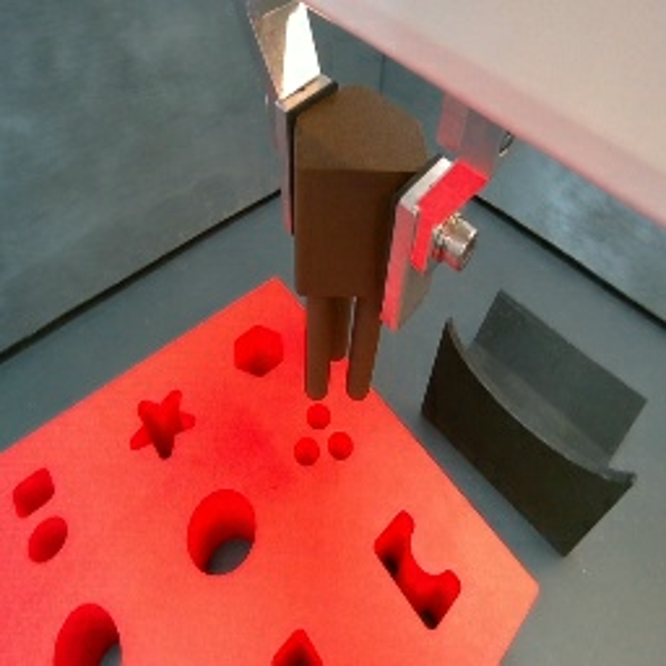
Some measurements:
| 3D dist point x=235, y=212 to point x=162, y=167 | 8cm. |
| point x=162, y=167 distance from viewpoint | 39cm. |
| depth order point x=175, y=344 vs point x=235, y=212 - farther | Point x=235, y=212. |
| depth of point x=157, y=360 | 27cm. |
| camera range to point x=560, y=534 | 25cm. |
